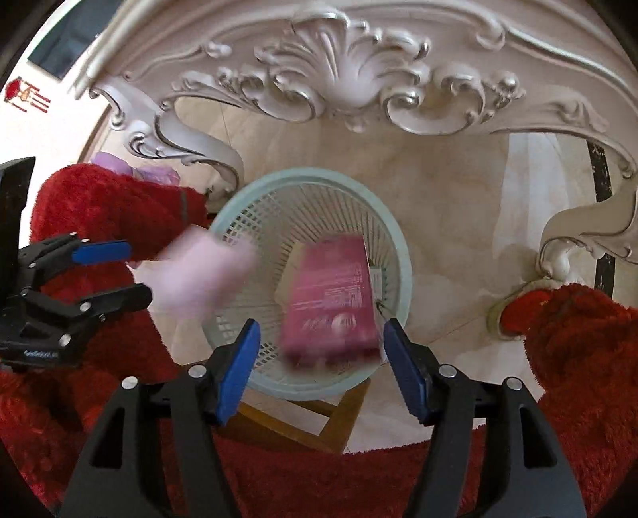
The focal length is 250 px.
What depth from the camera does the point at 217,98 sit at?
21.2cm

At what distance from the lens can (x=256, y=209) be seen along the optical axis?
0.303m

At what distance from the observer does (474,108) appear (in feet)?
0.416

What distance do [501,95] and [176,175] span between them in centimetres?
59.8

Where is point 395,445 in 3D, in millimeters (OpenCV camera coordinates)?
(149, 379, 380)

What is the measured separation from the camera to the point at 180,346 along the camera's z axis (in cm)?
59.1

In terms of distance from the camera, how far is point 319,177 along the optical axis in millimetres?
257

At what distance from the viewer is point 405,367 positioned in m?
0.084

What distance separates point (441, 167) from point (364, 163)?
16.6 centimetres

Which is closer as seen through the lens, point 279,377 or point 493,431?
point 493,431

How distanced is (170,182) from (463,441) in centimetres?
62.3

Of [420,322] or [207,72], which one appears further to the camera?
[420,322]

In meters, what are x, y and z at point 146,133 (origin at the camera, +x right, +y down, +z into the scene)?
(-0.285, -0.205, 0.277)

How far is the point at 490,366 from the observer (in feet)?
1.155

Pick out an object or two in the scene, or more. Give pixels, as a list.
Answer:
- pale green mesh basket (403, 255)
- blurred magenta box (331, 299)

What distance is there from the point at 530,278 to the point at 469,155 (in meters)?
0.289

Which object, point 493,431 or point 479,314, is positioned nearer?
point 493,431

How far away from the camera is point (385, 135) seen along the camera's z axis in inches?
19.06
